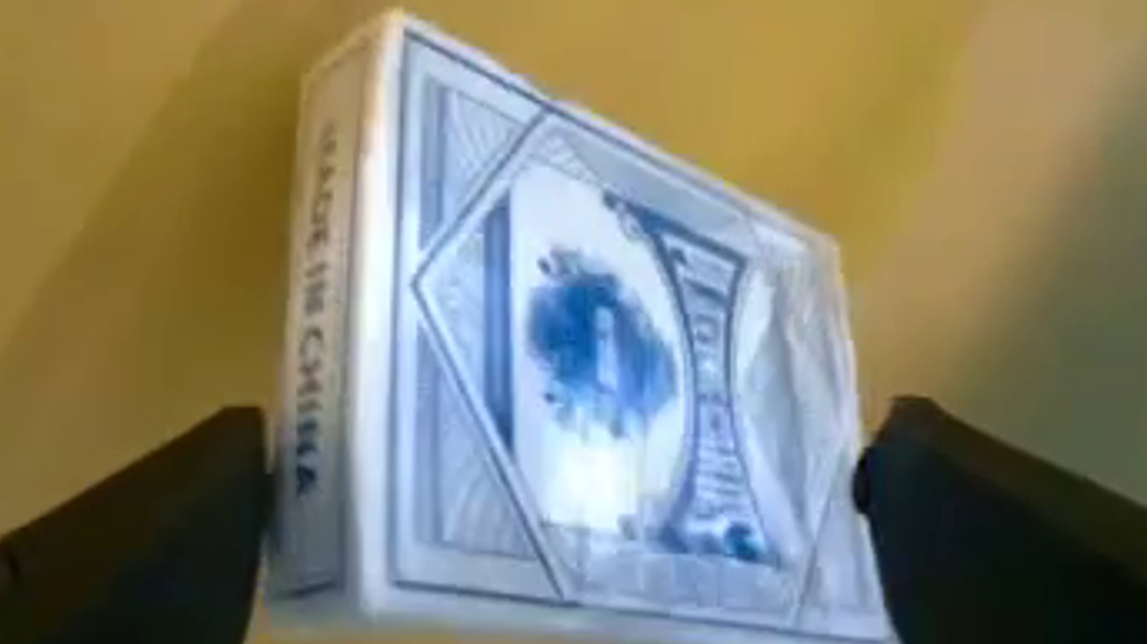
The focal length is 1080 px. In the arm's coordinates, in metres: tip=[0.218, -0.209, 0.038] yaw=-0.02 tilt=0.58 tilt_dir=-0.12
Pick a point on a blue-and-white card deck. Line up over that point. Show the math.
Blue-and-white card deck: at (558, 382)
Where the gripper would land: (565, 445)
Offset right in the picture ≈ 0.002 m
Offset up in the picture ≈ 0.004 m
Picture right, in the arm's axes = (cos(yaw), sin(yaw)) = (cos(-0.02), sin(-0.02)) = (1.000, -0.020)
Picture up, in the arm's axes = (-sin(yaw), cos(yaw)) = (0.020, 1.000)
Move = offset right * picture right + offset up * picture up = 0.002 * (1.000, -0.020) + 0.004 * (0.020, 1.000) = (0.002, 0.004) m
Goal = tip + move = (0.218, -0.209) + (0.002, 0.004) = (0.220, -0.205) m
Length of the move = sqrt(0.002^2 + 0.004^2) = 0.004 m
Lined up before the move (within 0.02 m)? 0.004 < 0.02, so yes
